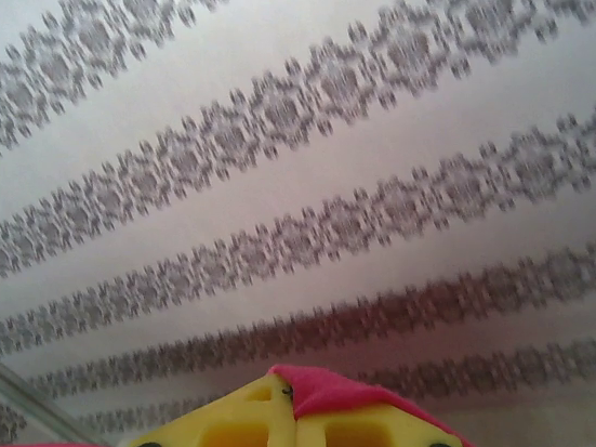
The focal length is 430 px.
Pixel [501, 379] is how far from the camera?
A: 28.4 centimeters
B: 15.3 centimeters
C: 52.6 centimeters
C
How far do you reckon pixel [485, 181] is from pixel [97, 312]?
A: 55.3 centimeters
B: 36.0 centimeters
A
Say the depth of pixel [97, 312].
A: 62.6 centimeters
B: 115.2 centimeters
A
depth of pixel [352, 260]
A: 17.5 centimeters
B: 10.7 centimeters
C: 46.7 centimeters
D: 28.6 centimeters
C
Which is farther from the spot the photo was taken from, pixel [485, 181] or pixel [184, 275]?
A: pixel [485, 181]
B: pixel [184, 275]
B
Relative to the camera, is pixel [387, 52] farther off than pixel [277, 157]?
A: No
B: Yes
A
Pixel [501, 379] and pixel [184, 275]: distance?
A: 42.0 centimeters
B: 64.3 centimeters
A
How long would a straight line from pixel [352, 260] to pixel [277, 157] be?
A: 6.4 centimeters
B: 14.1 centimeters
B
